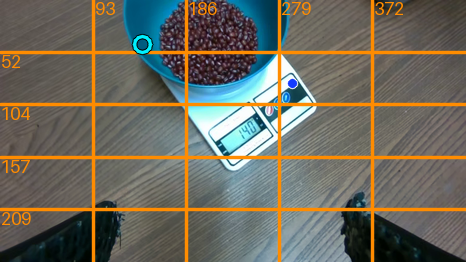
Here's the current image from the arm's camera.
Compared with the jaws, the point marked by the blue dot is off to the right.
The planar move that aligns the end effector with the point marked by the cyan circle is 9.5 cm to the left and 4.6 cm up.
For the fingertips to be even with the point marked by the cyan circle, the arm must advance 19.0 cm.
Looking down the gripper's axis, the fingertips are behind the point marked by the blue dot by 24.4 cm.
